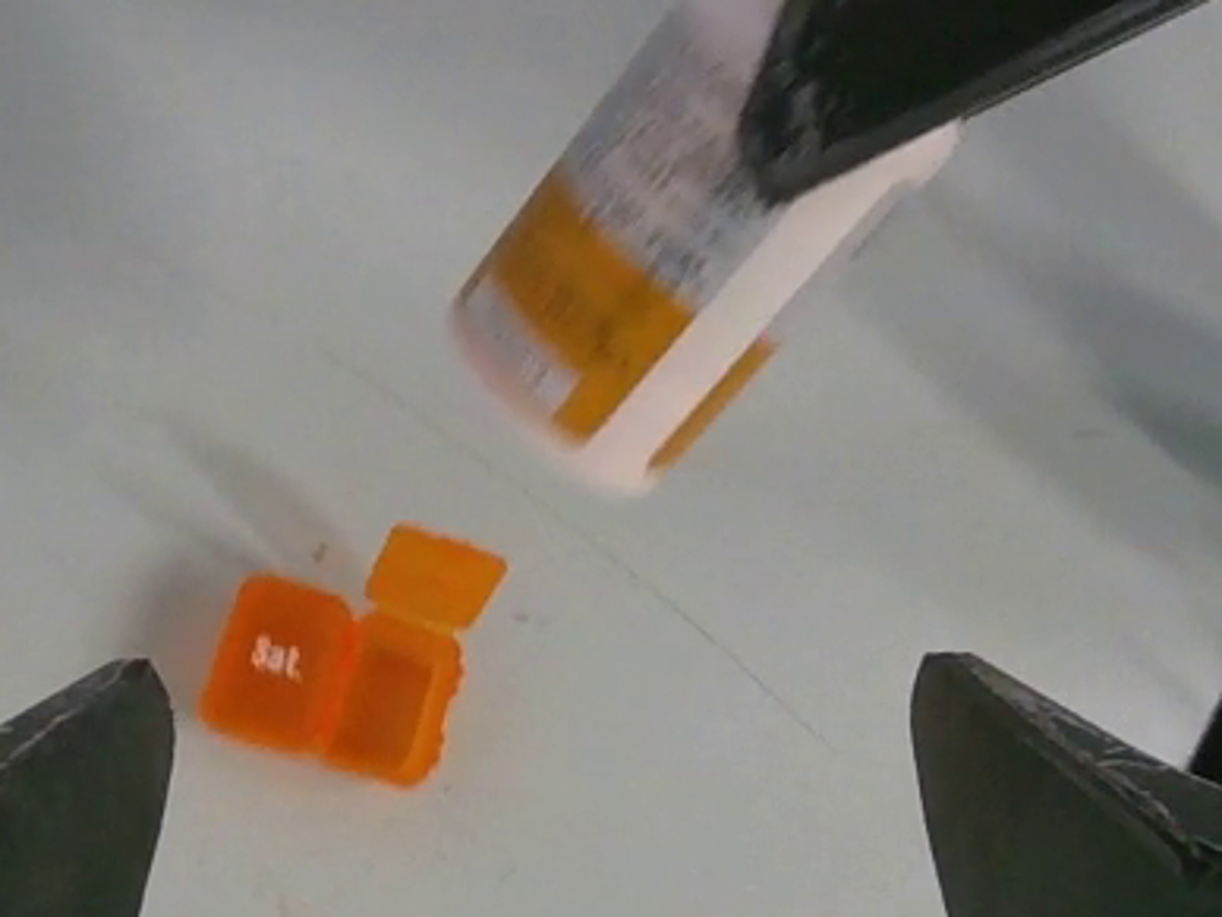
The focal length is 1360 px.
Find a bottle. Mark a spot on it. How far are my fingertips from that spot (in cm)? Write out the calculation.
Where the fingertips would meet: at (536, 696), depth ≈ 14.9 cm
Bottle: at (688, 269), depth ≈ 20.8 cm
Ahead = object depth - fingertip depth = 20.8 - 14.9 = 5.9 cm
Right of the fingertips ≈ 2.3 cm
Down from the fingertips ≈ -5.8 cm
Straight-line distance = √(ahead² + right² + down²) = √(5.9² + 2.3² + (-5.8)²) = 8.6 cm
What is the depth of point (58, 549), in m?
0.34
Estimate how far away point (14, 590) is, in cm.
33.8
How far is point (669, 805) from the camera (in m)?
0.36
